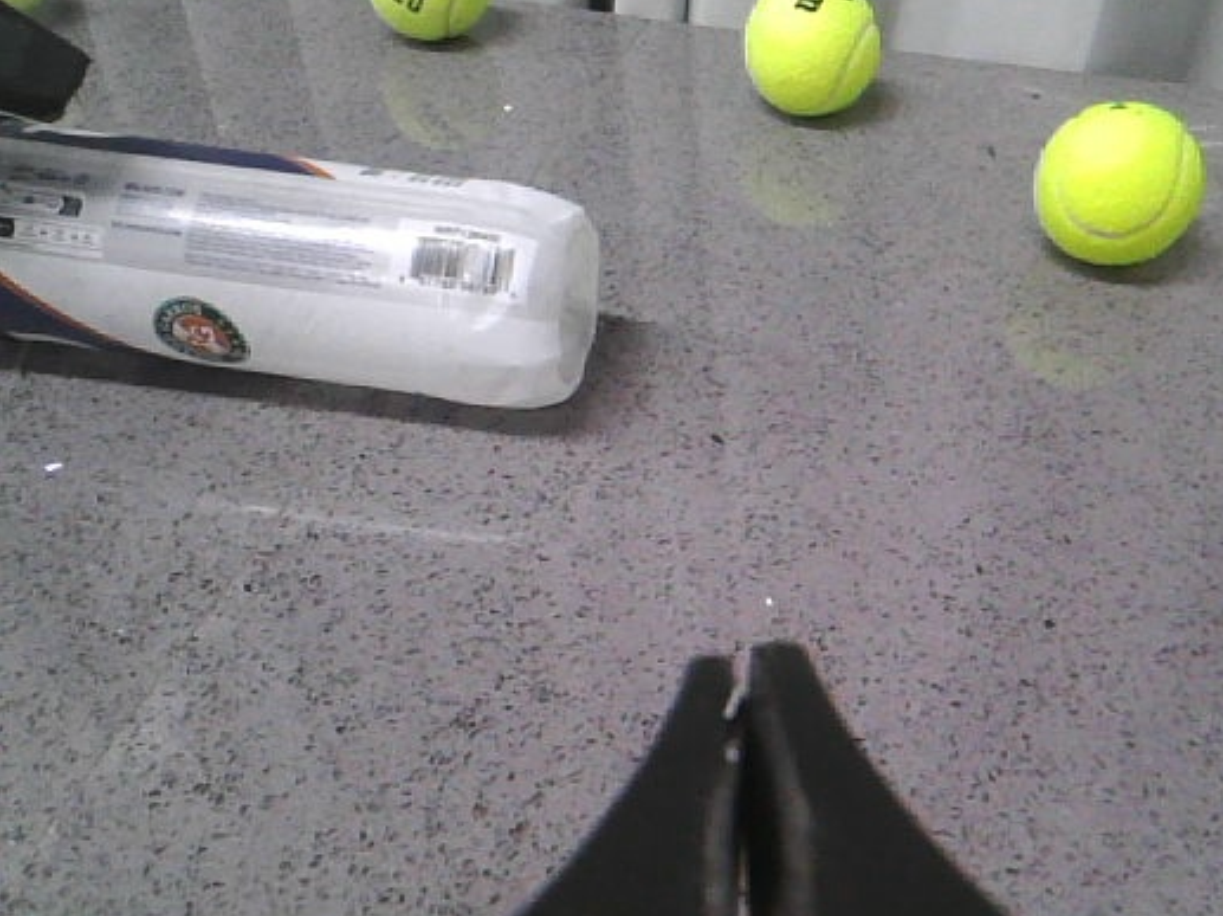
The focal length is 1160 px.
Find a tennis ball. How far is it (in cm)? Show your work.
Location: (1117, 185)
Edges: (1034, 183), (1202, 183)
Size in the image = 1202 − 1034 = 168 px
Real size ≈ 6.5 cm
Distance = focal length × real size ÷ size in the image = 1160 × 6.5 ÷ 168 = 44.9 cm
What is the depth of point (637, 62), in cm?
63.8
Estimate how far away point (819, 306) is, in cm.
46.7
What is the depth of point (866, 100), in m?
0.617
